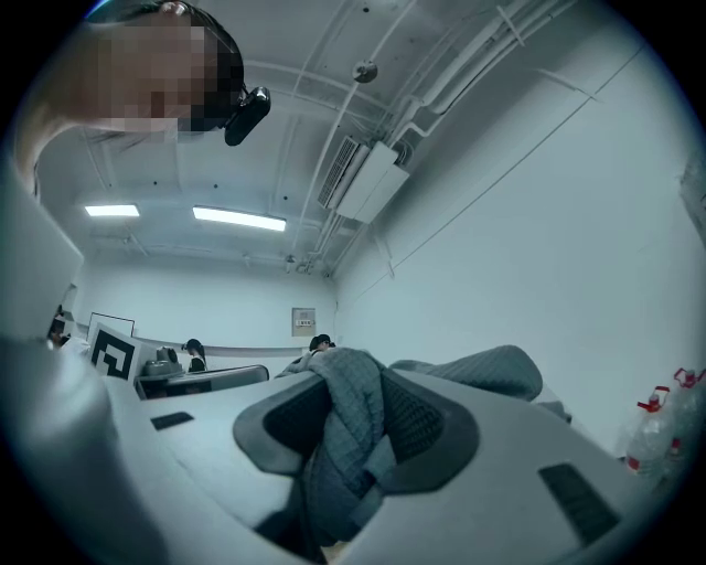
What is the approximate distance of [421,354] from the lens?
5.058ft

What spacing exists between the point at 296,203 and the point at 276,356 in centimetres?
268.0

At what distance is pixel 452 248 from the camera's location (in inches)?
53.22

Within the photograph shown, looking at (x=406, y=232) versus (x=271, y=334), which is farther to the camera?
(x=271, y=334)

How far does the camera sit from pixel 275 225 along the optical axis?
6.668 feet

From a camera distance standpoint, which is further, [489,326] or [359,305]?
[359,305]

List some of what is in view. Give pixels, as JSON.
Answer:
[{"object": "grey quilted fabric", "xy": [353, 430]}]

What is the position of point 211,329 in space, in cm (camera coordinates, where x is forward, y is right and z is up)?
(239.0, -256.9, -78.4)

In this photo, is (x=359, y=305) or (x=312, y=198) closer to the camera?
(x=312, y=198)

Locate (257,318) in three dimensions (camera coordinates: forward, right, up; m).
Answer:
(2.818, -1.811, -0.611)

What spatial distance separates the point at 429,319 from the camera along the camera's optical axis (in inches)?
59.89

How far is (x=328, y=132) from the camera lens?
160.3cm

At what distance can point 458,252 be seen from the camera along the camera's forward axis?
4.272ft

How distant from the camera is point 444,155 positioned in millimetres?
1428

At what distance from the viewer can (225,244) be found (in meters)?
2.655

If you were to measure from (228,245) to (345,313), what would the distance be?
102.55 inches

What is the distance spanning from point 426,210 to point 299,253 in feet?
8.054

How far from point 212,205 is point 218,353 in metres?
2.512
